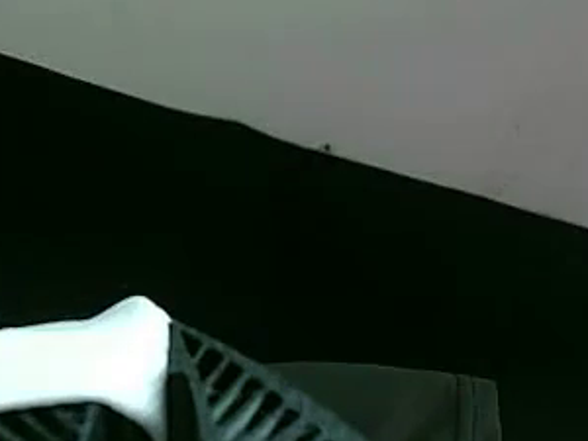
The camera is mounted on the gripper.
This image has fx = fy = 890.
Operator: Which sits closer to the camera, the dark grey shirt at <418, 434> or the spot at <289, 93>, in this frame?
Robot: the dark grey shirt at <418, 434>
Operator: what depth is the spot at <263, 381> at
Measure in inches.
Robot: 4.6 in
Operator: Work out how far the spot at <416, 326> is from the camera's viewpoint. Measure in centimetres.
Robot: 43.0 cm
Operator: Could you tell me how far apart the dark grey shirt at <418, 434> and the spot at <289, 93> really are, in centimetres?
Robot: 17.1 cm
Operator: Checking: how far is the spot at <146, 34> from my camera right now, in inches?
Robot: 16.1 in
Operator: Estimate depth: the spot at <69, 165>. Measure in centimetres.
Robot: 40.6 cm
